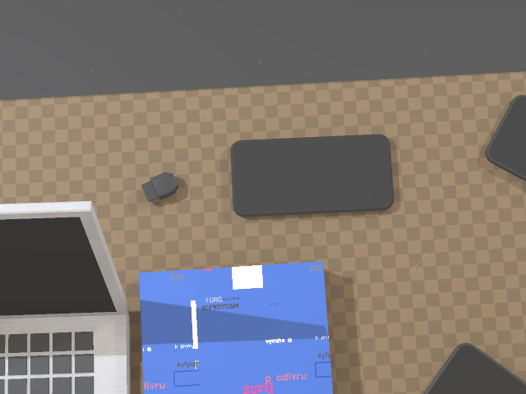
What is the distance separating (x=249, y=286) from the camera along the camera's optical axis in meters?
0.812

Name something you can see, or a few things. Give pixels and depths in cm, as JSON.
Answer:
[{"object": "plug", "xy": [160, 186], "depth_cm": 84.2}]

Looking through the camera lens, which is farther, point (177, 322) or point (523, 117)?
point (523, 117)

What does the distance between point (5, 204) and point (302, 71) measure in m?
1.143

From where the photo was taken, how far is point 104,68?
1.739m

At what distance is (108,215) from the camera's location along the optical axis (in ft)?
2.789

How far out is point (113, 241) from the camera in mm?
846

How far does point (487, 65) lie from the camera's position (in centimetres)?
174.4

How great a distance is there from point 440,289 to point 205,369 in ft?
0.719

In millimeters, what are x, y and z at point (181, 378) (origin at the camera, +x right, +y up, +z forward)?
(-69, -153, 798)

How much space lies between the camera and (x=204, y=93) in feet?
2.855

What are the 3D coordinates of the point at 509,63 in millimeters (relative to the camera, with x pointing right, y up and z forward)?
(453, 246, 1745)

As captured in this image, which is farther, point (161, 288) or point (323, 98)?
point (323, 98)

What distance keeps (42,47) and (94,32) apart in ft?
0.323

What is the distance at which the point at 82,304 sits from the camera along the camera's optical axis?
0.798 meters

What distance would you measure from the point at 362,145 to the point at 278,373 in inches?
8.54

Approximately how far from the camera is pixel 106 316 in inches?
32.38
